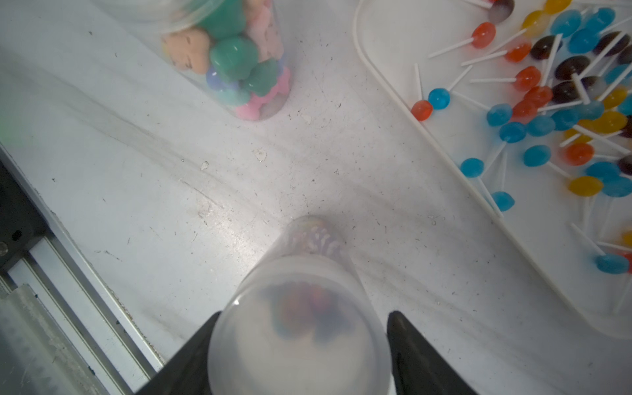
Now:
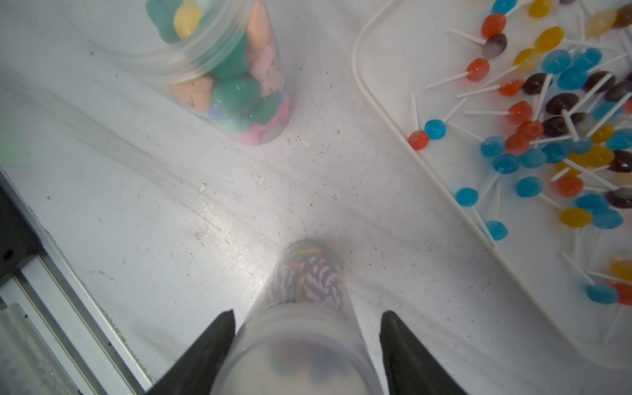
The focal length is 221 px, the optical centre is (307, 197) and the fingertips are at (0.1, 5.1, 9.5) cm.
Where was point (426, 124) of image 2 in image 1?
[429, 93]
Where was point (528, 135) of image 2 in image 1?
[536, 102]
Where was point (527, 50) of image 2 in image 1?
[535, 12]
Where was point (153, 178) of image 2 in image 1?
[155, 158]
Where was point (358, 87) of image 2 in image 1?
[360, 56]
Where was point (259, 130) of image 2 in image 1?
[259, 103]
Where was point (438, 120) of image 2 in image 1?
[442, 89]
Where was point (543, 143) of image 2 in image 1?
[552, 109]
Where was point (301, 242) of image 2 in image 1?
[304, 218]
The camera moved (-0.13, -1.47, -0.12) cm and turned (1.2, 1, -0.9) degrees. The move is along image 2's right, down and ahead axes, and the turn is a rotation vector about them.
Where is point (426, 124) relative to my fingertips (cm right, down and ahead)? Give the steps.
Same point in image 1: (429, 93)
Lens distortion: small, but non-square pixels can throw off triangulation
Estimated depth ~ 16.8 cm
Right of the camera ~ 9.1 cm
Down from the camera ~ -5.2 cm
From the fingertips = (right, down, depth) - fingertips = (9.1, -5.2, 16.8) - (0.1, 5.1, 9.5) = (9.0, -10.3, 7.3) cm
Between the fingers? no
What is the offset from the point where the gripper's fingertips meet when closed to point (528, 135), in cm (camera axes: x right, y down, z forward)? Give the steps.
Same point in image 1: (536, 102)
Lens distortion: small
Without the rotation = (536, 102) rotated by (-1.2, -1, 0.9) degrees = (528, 113)
Parallax in y = 113 - 135 = -22 px
Pixels from centre = 113 - 197 = -84 px
Depth = (focal length * move down - pixels from centre * move ahead) / parallax = (221 * (-1.47) - (-84) * (-0.12)) / (-22) = (-324.87 - 10.08) / (-22) = -334.95 / (-22) = 15.2 cm
Right of the camera ~ 15.3 cm
Down from the camera ~ -4.0 cm
From the fingertips = (right, down, depth) - fingertips = (15.3, -4.0, 15.2) - (0.1, 5.1, 9.5) = (15.2, -9.1, 5.7) cm
Between the fingers? no
